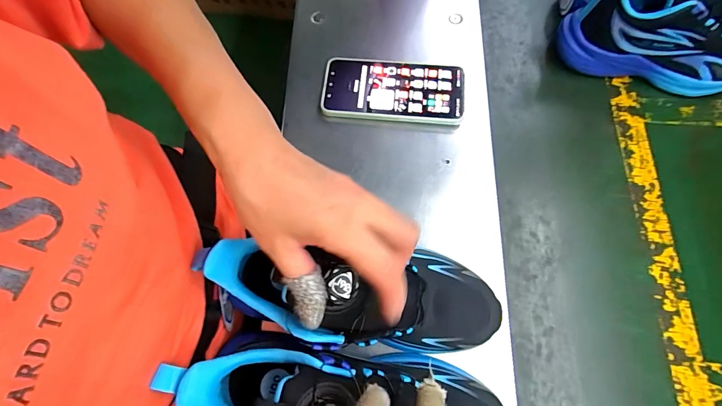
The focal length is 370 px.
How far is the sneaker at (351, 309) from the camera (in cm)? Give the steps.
Edges: (191, 268), (489, 287)
Actual size across the view ≈ 24.1 cm
Size in the image = sqrt((489 - 191)^2 + (287 - 268)^2) = 299 px
Depth = focal length * actual size / size in the image = 370 * 24.1 / 299 = 29.8 cm
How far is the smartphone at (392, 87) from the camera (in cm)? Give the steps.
Edges: (323, 86), (464, 96)
Actual size across the view ≈ 16.2 cm
Size in the image = sqrt((464 - 323)^2 + (96 - 86)^2) = 141 px
Depth = focal length * actual size / size in the image = 370 * 16.2 / 141 = 42.5 cm
